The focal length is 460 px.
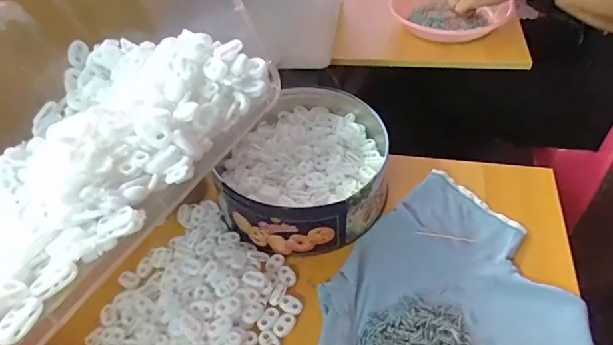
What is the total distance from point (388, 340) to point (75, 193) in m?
0.264

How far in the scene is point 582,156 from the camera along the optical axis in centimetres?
80.9

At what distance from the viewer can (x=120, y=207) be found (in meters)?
0.239

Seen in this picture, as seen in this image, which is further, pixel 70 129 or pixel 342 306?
pixel 342 306

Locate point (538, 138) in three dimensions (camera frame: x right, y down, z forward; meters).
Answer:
(0.524, -0.077, 1.034)

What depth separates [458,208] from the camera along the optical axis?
0.479 meters

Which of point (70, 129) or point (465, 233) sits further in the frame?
point (465, 233)

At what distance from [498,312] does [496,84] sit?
2.249ft

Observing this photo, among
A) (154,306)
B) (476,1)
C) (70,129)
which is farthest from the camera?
(476,1)

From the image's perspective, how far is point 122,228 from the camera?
0.232 meters

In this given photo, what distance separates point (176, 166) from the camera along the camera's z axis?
264mm

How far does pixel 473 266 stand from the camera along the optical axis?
430 millimetres

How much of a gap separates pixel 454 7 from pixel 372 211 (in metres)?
0.453

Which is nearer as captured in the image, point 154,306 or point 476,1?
point 154,306

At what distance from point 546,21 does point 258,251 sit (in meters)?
0.643

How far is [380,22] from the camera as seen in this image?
3.000 feet

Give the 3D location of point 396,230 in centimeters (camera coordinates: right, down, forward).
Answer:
(9.0, 5.8, 46.1)

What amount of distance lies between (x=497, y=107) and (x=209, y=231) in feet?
2.553

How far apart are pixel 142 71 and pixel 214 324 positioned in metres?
0.214

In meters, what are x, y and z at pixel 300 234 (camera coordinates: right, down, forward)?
(-0.005, 0.058, 0.433)

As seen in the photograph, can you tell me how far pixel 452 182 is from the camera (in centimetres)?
50.4

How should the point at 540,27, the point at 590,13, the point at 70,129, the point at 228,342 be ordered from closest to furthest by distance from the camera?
the point at 70,129
the point at 228,342
the point at 590,13
the point at 540,27

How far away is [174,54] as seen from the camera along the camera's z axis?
33.8cm
